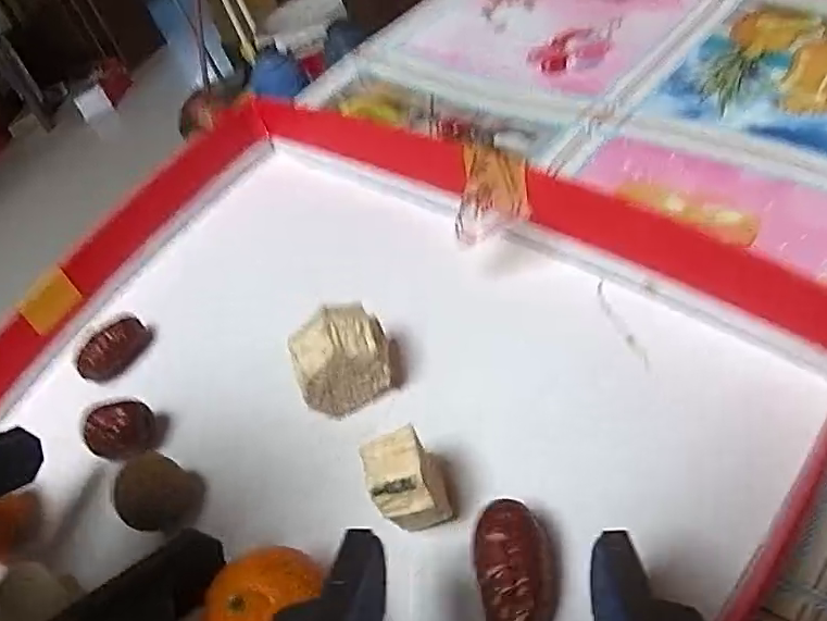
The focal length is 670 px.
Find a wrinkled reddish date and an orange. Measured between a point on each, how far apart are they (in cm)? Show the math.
Wrinkled reddish date: at (509, 544), depth ≈ 13.6 cm
Orange: at (267, 579), depth ≈ 12.5 cm
Offset in the image plane ≈ 4.9 cm
Depth offset = 13.6 - 12.5 = 1.1 cm
Distance = sqrt(offset in the image plane^2 + depth offset^2) = sqrt(4.9^2 + 1.1^2) = 5.0 cm
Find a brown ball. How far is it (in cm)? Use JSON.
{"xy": [159, 495], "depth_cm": 16.4}
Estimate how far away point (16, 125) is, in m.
2.921
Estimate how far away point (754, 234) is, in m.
0.193
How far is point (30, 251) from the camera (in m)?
1.947
